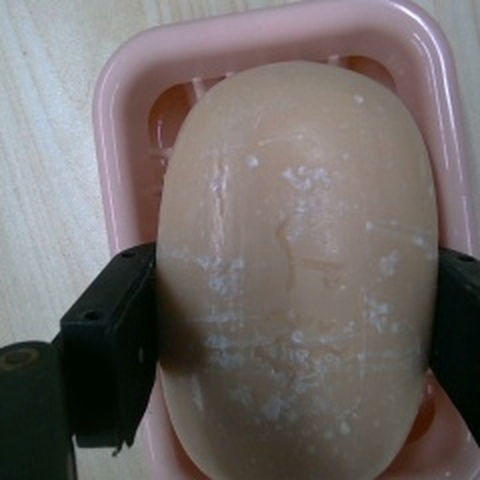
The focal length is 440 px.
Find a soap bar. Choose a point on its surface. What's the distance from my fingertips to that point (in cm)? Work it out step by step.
Where the fingertips would meet: at (281, 265), depth ≈ 11.2 cm
Soap bar: at (297, 237), depth ≈ 6.8 cm
Forward = object depth - fingertip depth = 6.8 - 11.2 = -4.4 cm
Right of the fingertips ≈ -0.1 cm
Down from the fingertips ≈ -0.7 cm
Distance = √(forward² + right² + down²) = √((-4.4)² + (-0.1)² + (-0.7)²) = 4.5 cm
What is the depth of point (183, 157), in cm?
7.6
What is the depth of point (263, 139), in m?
0.07
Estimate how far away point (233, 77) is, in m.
0.08
